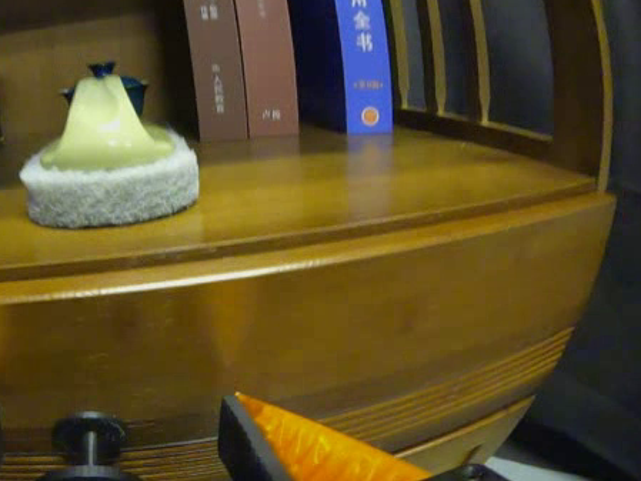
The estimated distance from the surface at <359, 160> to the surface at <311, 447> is 183mm.
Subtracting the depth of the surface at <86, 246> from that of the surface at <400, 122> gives 245mm.
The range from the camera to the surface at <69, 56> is 377mm.
